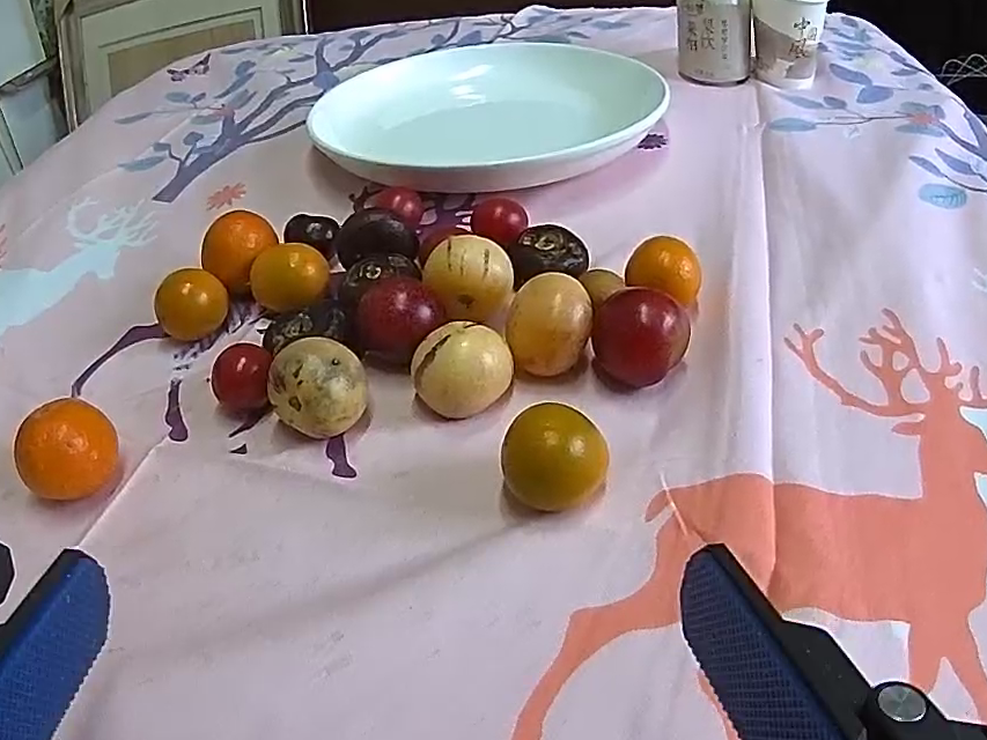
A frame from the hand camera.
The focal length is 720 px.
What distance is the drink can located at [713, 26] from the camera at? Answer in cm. around 45.7cm
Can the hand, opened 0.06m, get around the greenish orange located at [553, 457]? yep
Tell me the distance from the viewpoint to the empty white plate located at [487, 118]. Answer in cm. around 47.4cm
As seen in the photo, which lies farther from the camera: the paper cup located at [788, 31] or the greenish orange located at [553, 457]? the paper cup
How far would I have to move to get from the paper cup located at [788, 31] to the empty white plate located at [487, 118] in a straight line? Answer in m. around 0.243m
